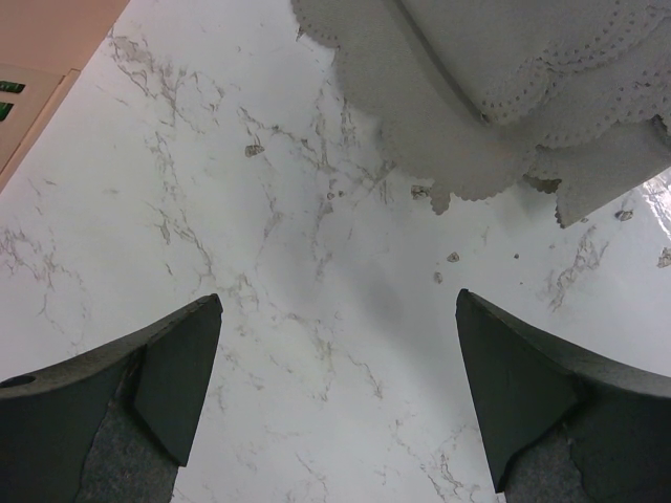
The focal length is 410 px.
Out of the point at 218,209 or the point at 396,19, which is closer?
the point at 396,19

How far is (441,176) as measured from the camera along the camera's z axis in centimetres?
16.4

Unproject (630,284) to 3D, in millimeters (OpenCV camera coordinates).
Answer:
(122, 13, 172)

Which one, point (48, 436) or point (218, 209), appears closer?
point (48, 436)

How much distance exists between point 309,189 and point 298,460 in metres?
0.159

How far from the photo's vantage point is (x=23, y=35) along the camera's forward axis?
183mm

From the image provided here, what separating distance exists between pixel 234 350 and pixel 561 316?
170 mm

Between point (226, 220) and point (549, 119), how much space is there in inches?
6.15

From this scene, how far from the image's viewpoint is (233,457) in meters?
0.254

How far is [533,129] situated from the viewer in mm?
156

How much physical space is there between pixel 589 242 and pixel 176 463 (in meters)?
0.174

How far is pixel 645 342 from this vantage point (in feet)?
0.577

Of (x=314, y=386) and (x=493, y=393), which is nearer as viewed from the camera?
(x=493, y=393)

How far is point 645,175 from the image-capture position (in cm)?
14.9

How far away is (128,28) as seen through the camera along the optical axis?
0.681ft

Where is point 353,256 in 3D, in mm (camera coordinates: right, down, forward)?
(6, 1, 203)

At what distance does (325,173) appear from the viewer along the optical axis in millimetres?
197
